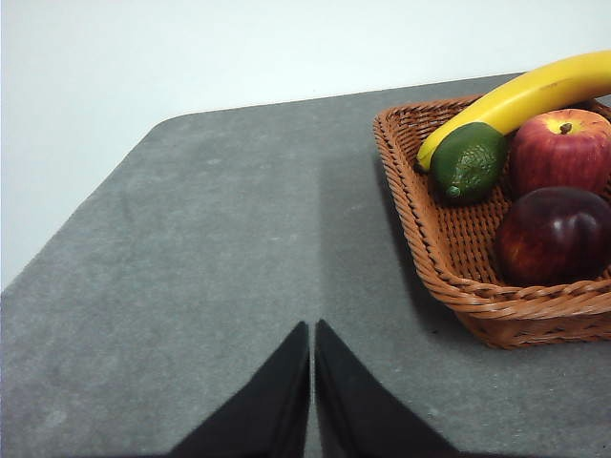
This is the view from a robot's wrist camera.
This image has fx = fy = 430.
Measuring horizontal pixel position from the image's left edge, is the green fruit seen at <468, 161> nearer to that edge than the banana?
yes
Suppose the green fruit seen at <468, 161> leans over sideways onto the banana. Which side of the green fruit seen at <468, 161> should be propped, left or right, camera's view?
right
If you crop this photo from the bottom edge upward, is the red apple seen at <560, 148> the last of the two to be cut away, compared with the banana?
no
